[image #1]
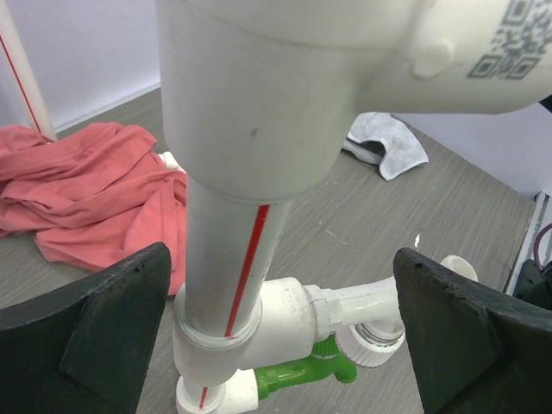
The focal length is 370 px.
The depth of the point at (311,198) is 615 millimetres.
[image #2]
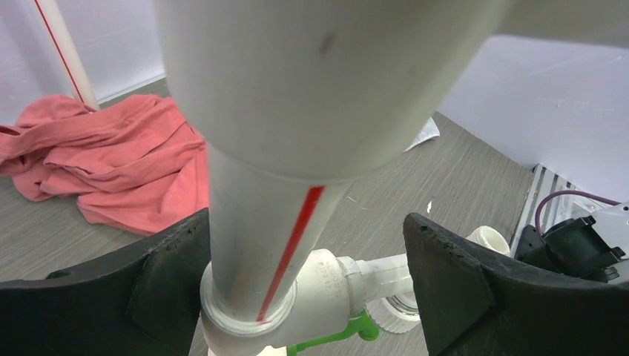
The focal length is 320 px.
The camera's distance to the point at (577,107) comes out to 623 millimetres.
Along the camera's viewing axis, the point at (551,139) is 682 millimetres out.
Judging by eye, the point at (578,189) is 707 millimetres from the camera.
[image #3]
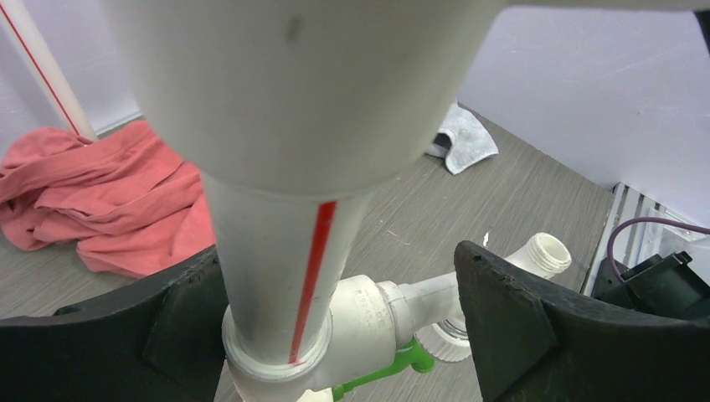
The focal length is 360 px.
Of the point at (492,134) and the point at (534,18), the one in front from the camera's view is the point at (534,18).
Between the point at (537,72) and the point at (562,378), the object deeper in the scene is the point at (537,72).
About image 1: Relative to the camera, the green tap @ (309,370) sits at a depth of 290 millimetres.
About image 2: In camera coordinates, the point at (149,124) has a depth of 480 millimetres.
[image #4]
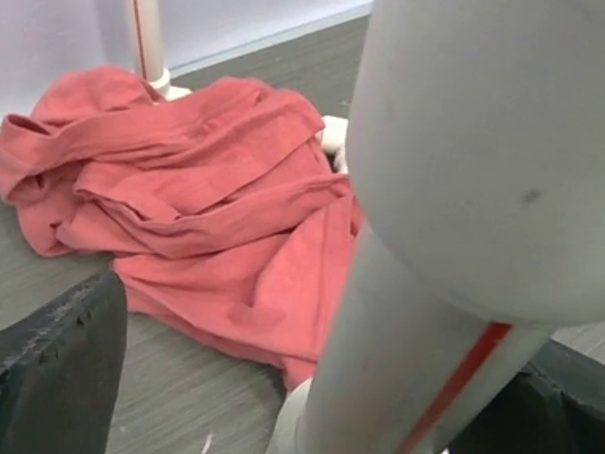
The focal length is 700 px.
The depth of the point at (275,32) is 705 millimetres.
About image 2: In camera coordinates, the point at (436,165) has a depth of 649 millimetres.
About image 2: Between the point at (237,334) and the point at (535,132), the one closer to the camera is the point at (237,334).
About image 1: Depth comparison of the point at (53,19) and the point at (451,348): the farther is the point at (53,19).
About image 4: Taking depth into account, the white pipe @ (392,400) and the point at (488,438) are 18 millimetres apart.
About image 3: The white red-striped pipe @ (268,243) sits 62 millimetres from the camera.
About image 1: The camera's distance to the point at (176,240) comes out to 479 millimetres.
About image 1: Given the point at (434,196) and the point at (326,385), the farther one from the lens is the point at (434,196).
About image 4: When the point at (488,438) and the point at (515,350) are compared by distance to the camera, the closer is the point at (515,350).
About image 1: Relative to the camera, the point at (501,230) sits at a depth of 654 millimetres.
